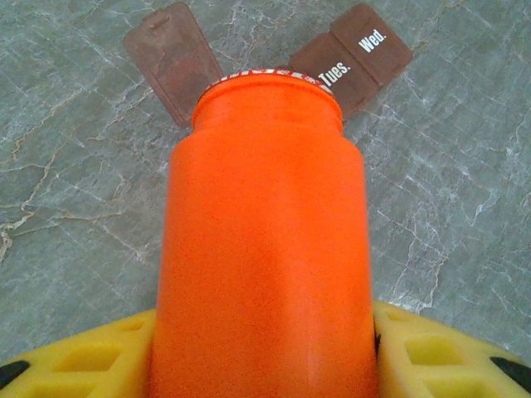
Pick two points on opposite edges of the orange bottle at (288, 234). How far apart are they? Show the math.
True size: about 4.7 cm
Edges: (164, 234), (367, 234)
Size in the image = 367 - 164 = 203 px
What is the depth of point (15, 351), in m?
0.123
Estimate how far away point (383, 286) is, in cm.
15.7
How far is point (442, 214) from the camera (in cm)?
17.2
